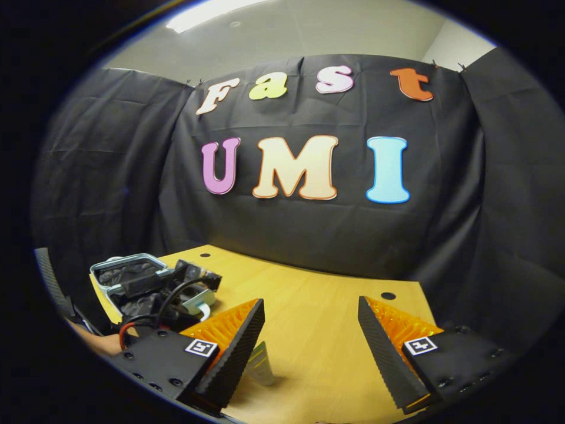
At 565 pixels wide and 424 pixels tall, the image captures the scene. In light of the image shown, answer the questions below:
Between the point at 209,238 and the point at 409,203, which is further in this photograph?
the point at 209,238

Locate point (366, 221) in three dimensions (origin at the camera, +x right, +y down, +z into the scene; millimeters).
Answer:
(318, 41, 657)

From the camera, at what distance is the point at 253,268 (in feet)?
2.425

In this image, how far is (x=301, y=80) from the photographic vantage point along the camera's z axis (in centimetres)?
73.3

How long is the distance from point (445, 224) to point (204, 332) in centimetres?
83.4

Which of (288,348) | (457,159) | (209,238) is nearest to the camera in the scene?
(288,348)

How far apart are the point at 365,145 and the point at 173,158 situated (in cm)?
107.4

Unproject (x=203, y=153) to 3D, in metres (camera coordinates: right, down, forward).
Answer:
(-0.432, -0.351, 0.900)

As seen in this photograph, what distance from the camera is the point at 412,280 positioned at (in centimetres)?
61.0

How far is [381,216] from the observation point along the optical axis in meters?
0.636

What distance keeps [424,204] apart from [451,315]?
0.681 meters

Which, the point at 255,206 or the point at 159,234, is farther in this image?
the point at 159,234

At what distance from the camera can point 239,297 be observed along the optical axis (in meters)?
0.528

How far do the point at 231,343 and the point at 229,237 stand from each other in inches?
32.44

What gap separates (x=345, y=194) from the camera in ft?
2.240

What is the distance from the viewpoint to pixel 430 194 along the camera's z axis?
55.6 centimetres

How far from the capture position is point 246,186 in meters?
0.812
